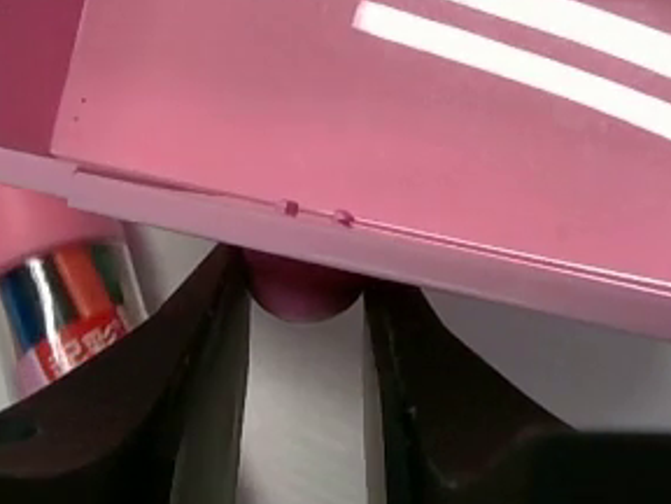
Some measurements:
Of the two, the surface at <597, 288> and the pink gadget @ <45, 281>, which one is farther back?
pink gadget @ <45, 281>
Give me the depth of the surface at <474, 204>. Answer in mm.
156
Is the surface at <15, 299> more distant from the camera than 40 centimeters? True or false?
false
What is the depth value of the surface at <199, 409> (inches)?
4.0
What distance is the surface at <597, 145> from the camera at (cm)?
15.1
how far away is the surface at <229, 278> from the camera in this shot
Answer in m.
0.130
